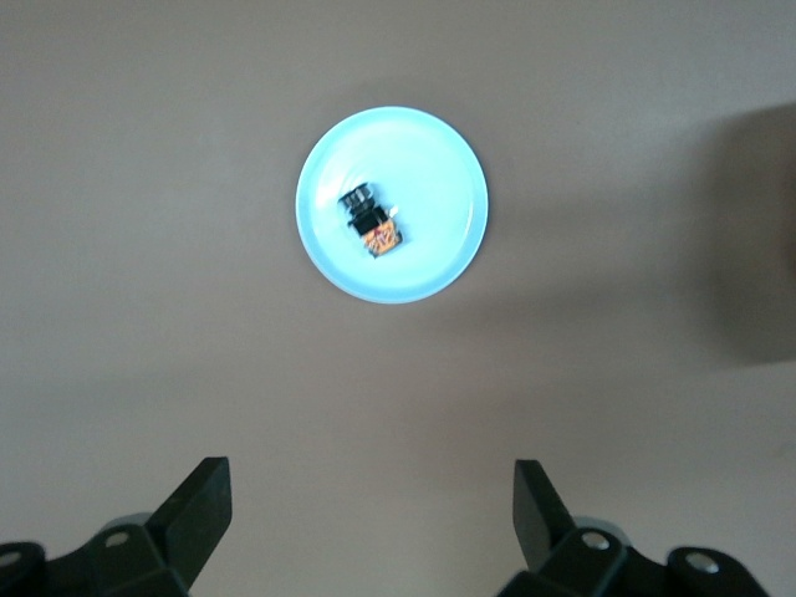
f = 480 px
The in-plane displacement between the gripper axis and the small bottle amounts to 1.9 cm left and 11.2 cm up.
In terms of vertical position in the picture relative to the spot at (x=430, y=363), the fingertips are further down.
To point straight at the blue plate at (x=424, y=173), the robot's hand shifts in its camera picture up.
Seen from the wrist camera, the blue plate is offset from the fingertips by 3.2 cm right.
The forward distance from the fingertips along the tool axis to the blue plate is 32.0 cm.
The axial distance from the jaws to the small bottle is 30.0 cm.
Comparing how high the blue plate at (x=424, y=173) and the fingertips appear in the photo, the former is higher.
